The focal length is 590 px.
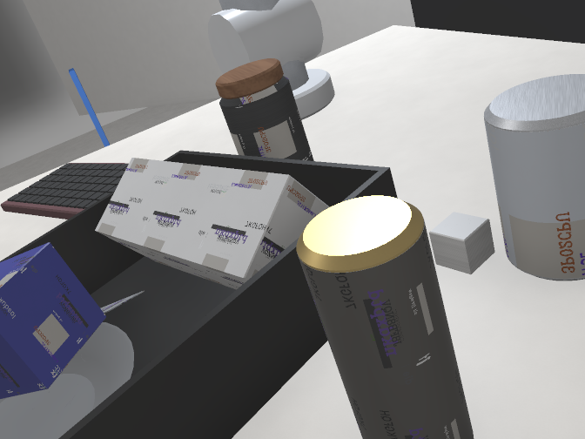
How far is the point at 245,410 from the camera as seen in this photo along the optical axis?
34.7cm

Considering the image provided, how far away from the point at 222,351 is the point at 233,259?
7.2 cm

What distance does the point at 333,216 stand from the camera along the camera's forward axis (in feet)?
0.827

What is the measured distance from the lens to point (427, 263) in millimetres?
235

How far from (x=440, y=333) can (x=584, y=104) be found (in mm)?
166

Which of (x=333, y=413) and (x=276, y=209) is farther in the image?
(x=276, y=209)

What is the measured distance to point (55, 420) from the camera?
39.2cm

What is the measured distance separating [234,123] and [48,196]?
1.305 feet

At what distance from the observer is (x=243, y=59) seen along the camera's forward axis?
0.762m

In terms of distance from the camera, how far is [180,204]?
44.6 centimetres

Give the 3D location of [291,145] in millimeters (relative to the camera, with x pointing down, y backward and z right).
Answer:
(-68, -540, -1)

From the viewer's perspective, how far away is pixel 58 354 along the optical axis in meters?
0.356

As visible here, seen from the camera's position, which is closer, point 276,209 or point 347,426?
point 347,426

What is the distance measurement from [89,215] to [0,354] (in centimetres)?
20.9

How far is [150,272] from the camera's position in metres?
0.544

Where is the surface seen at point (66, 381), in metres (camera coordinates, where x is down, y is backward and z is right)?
(0.119, -0.427, -0.167)
